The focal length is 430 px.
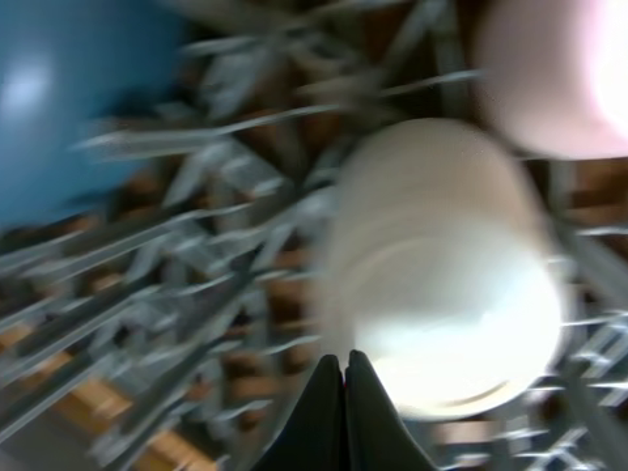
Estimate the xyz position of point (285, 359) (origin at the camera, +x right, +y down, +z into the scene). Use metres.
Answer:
(-0.016, 0.071, 0.247)

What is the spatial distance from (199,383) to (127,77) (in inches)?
7.11

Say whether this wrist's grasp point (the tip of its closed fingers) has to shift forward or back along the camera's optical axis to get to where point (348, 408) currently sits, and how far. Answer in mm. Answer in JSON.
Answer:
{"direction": "back", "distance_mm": 25}

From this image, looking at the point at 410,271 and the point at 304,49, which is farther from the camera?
the point at 304,49

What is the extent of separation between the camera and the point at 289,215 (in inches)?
8.22

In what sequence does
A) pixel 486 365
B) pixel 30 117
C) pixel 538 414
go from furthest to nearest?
1. pixel 538 414
2. pixel 30 117
3. pixel 486 365

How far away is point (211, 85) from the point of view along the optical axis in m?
0.20

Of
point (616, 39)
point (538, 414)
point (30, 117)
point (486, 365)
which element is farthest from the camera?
point (538, 414)

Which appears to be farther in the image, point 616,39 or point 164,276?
point 164,276

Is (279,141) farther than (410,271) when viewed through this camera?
Yes

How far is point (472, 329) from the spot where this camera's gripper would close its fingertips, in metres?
0.04

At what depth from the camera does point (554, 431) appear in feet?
0.69

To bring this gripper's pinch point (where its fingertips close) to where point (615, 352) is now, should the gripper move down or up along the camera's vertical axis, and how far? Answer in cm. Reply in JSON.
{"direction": "down", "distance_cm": 2.0}

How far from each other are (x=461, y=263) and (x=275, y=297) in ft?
0.49

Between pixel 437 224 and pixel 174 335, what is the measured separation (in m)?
0.19

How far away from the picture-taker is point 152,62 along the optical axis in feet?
0.52

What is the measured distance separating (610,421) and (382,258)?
157mm

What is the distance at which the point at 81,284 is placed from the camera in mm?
260

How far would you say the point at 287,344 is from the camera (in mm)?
238

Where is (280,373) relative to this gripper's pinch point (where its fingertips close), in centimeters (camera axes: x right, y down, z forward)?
(-2.4, 4.7, 15.6)

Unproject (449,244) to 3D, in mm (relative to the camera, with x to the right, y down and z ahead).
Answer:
(34, 2, 106)

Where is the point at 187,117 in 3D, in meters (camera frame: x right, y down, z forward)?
(-0.057, -0.054, 0.197)

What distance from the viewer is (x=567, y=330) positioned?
196 millimetres

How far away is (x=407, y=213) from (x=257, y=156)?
0.369 feet

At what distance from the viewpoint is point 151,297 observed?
247mm

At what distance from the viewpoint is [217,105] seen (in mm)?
205
